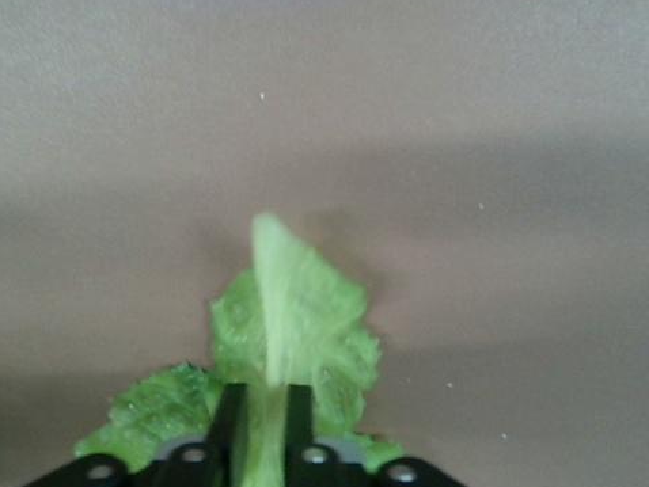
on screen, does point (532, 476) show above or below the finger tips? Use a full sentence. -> In the photo, point (532, 476) is below the finger tips.
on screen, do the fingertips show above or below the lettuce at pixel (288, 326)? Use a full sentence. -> In the image, the fingertips are below the lettuce at pixel (288, 326).
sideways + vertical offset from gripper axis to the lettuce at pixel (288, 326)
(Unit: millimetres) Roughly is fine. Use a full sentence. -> To center the lettuce at pixel (288, 326) on the tool axis, the gripper moves 6 mm right and 28 mm up.
